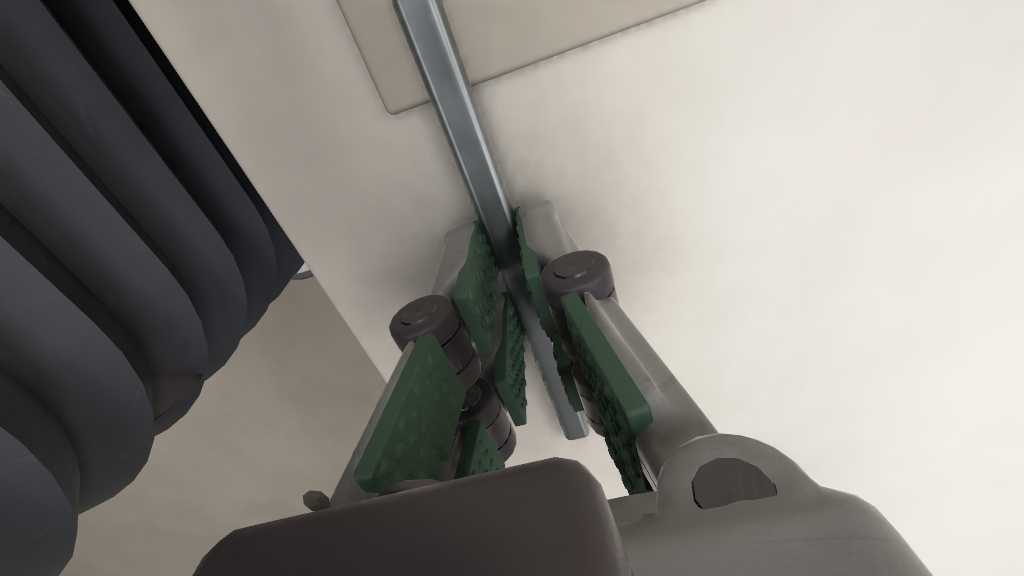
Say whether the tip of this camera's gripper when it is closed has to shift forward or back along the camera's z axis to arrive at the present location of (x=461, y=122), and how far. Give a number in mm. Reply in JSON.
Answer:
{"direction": "back", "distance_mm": 19}

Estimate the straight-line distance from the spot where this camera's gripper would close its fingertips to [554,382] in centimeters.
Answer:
5.2

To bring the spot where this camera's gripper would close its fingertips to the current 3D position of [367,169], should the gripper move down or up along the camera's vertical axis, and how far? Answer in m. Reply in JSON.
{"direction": "up", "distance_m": 0.041}

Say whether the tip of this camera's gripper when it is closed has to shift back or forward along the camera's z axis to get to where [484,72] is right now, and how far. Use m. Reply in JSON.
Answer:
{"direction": "back", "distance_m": 0.022}

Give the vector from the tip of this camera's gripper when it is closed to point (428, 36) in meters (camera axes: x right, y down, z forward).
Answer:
(-0.024, -0.069, -0.030)

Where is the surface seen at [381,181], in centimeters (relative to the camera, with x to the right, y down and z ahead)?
(-4.1, -3.4, 13.1)

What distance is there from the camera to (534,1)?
0.106m

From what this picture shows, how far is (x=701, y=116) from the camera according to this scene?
126mm

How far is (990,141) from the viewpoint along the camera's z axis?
13.4cm

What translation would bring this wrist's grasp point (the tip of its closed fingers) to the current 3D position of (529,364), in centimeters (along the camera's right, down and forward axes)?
(0.4, 2.8, 3.8)

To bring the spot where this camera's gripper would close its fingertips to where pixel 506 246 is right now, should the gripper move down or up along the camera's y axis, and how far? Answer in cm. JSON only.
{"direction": "up", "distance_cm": 1.8}

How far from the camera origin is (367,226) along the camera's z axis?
0.139 meters

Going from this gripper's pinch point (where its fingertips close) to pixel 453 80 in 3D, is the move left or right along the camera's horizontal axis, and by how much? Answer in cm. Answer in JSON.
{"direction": "left", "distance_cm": 1.9}

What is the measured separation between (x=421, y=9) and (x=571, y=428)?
16.4 cm

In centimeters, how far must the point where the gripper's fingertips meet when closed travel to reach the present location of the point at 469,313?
3.6

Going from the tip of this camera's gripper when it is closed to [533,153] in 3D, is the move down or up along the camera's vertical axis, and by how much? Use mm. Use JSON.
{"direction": "up", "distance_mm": 46}

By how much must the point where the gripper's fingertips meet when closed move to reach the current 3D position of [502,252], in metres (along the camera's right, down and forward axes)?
(-0.006, -0.016, 0.003)

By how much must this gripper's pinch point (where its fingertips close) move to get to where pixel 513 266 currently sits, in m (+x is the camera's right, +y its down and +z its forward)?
(-0.003, -0.012, 0.006)
